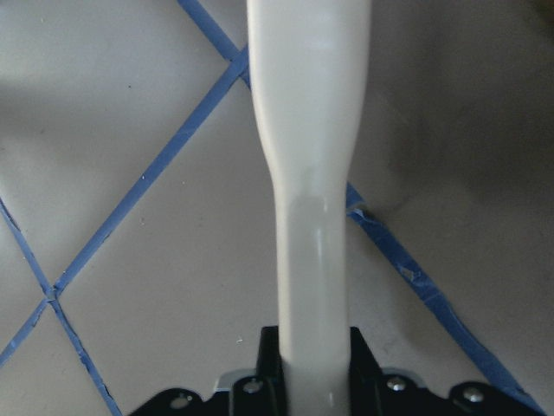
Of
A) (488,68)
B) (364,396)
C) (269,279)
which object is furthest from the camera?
(269,279)

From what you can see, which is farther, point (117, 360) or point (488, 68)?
point (117, 360)

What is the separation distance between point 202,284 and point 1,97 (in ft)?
0.80

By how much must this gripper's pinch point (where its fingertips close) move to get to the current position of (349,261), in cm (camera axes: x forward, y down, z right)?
(5.0, -3.0, 2.4)

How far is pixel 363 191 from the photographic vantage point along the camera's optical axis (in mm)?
203

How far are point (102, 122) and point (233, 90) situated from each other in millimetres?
110

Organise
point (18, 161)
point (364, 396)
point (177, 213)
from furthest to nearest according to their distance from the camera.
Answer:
point (18, 161) → point (177, 213) → point (364, 396)

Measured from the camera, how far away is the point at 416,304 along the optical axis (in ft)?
0.64

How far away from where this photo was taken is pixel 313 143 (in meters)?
0.13

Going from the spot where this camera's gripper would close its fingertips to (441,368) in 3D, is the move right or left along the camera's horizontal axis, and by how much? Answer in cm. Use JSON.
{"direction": "right", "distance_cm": 6.6}

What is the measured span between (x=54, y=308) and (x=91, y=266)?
6.0cm

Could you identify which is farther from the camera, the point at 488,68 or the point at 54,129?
the point at 54,129

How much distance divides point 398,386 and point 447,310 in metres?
0.09

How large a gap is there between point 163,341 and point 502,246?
0.22 meters

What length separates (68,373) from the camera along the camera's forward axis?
1.062 feet

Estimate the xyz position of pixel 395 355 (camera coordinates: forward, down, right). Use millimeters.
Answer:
(203, 74, 59)

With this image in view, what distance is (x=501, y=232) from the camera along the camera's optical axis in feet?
0.58

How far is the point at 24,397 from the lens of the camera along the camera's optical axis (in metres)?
0.36

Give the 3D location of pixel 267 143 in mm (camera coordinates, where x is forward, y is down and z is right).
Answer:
(140, -23, -4)

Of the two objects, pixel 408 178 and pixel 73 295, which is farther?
pixel 73 295

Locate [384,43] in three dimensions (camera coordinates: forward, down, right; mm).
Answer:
(193, -80, 51)

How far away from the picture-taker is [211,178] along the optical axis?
24.5 centimetres

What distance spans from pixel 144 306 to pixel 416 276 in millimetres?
184

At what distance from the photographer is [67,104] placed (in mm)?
297

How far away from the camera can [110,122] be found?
279 mm

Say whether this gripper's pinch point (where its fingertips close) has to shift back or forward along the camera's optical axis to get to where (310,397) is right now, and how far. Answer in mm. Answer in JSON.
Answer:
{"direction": "back", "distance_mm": 33}

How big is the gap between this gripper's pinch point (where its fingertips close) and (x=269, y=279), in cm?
7.7
